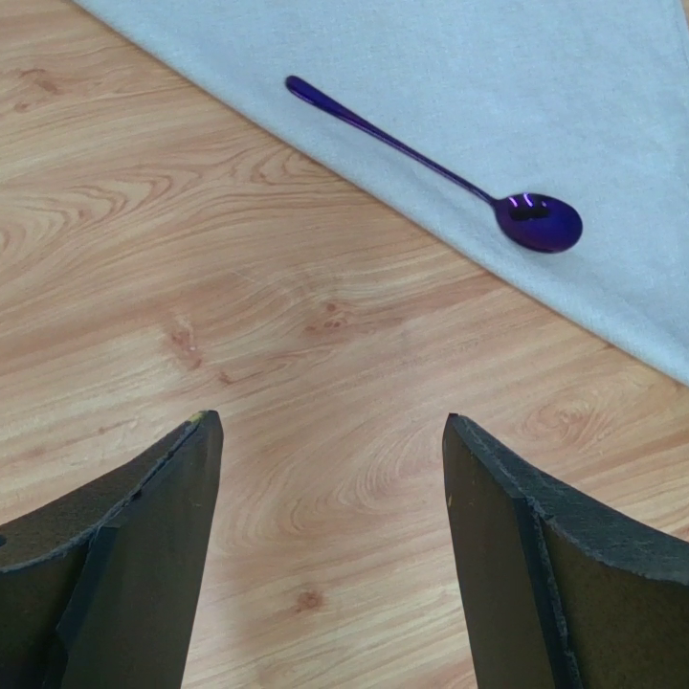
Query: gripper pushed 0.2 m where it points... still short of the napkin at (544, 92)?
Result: Yep
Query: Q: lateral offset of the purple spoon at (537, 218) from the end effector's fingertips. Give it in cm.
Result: 13.0 cm to the right
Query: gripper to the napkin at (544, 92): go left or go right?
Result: Right
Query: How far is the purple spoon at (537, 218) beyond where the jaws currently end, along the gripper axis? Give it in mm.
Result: Approximately 244 mm
